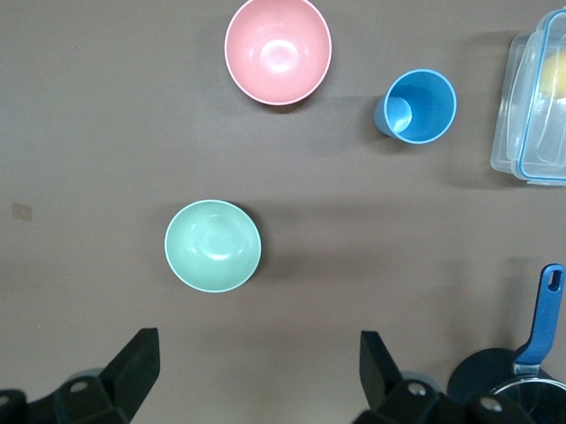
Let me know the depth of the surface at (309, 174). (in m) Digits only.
0.513
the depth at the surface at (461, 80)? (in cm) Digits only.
48.6
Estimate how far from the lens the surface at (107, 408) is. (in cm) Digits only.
9.1
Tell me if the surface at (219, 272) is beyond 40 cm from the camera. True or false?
true
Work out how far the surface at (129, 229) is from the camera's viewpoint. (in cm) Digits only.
53.1
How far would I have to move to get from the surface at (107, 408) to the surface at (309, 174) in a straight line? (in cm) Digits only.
44.4
